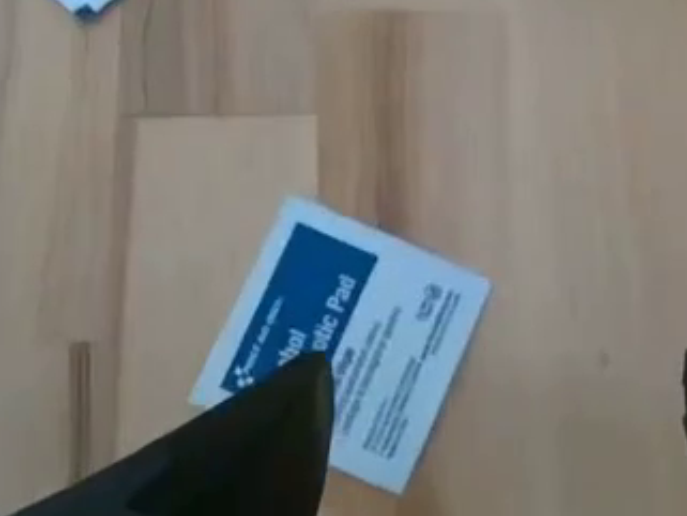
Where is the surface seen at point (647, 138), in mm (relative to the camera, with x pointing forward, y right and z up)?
(154, 71, 28)

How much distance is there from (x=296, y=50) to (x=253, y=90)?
0.046ft

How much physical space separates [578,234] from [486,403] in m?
0.043

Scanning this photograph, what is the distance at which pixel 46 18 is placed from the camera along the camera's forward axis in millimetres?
174

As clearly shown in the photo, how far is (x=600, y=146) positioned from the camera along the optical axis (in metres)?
0.155

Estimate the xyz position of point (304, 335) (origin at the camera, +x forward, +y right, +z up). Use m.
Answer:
(0.154, -0.008, -0.017)

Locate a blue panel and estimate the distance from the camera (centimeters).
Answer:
(311, 292), 15.6 centimeters

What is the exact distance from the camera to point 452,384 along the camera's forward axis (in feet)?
0.490

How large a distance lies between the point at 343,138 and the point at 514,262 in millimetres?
48

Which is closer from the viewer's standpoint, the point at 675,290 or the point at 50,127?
the point at 675,290

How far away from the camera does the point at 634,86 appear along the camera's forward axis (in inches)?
6.16

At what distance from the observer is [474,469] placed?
0.479 ft

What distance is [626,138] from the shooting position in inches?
6.08

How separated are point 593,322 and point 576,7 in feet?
0.250

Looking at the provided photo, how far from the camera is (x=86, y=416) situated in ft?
0.514

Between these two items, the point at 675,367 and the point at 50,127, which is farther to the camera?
the point at 50,127

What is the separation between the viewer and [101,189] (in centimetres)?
16.5
